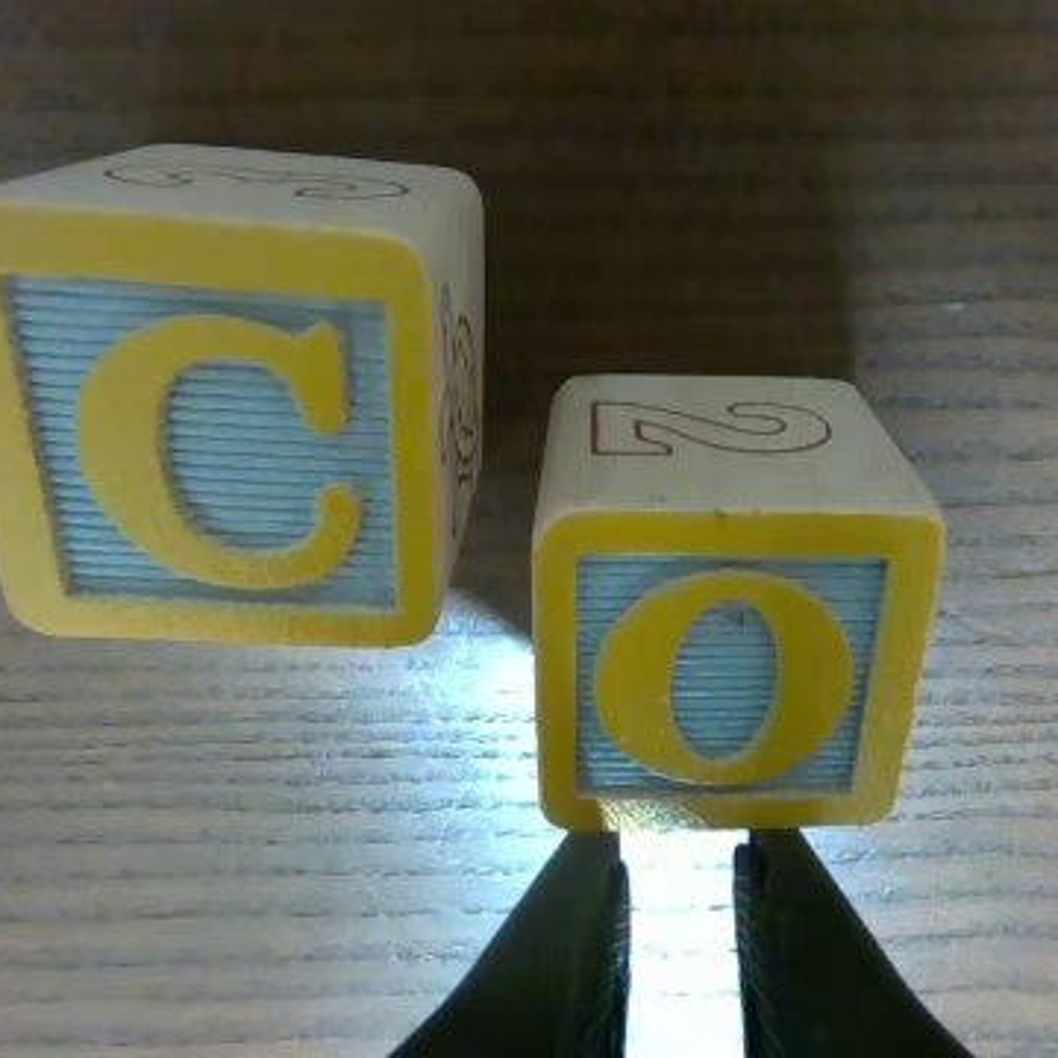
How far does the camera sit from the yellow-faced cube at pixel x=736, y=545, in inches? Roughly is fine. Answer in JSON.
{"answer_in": 3}
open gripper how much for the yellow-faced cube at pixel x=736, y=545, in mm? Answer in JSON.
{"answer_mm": 29}
